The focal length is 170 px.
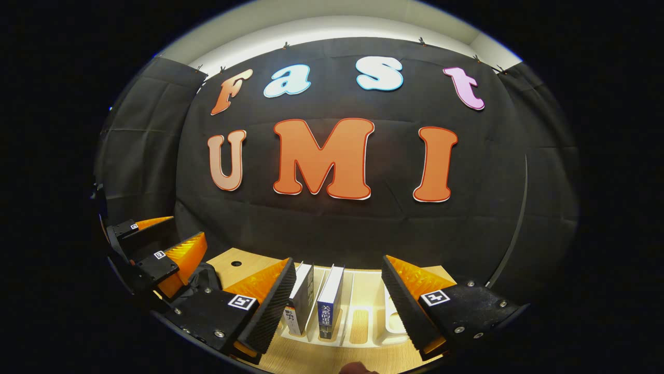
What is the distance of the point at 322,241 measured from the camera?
0.681m

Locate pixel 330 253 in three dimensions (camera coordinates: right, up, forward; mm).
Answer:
(-10, -311, 694)

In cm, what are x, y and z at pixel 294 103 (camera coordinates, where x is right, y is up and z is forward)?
(-15.1, 39.4, 56.3)

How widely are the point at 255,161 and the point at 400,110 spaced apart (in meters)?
0.617

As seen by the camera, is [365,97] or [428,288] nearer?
[428,288]

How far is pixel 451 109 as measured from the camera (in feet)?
1.525

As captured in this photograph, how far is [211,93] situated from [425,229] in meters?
1.390

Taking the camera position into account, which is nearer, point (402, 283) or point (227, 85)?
point (402, 283)

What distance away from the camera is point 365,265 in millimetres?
688

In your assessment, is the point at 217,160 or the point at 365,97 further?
the point at 217,160

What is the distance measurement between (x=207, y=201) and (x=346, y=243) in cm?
79.3

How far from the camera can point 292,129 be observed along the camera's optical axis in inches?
22.59

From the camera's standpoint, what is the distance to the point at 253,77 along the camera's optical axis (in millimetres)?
578

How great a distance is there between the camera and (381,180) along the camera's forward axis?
566 millimetres

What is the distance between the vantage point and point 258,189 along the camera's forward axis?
0.667 meters

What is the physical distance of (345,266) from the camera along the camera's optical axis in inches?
27.72

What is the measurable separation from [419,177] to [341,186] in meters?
0.291
